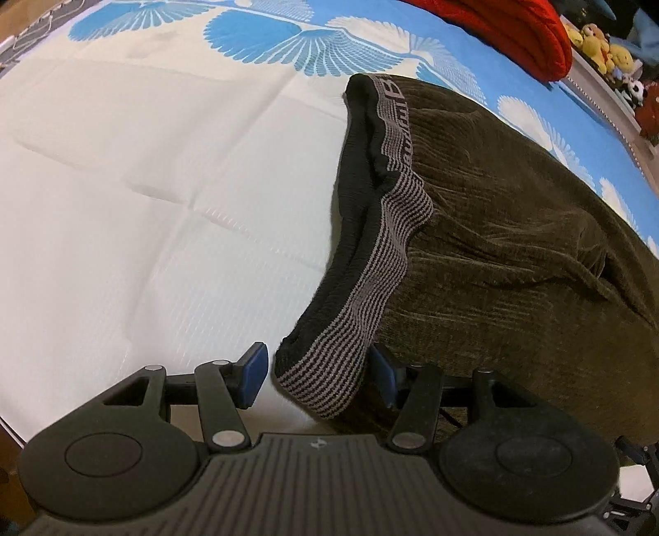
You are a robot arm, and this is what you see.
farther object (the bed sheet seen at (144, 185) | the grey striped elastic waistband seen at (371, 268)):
bed sheet
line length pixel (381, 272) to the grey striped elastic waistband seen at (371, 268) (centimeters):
0.8
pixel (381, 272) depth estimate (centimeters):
16.1
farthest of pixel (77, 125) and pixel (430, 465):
pixel (77, 125)
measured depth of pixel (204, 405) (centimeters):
7.4
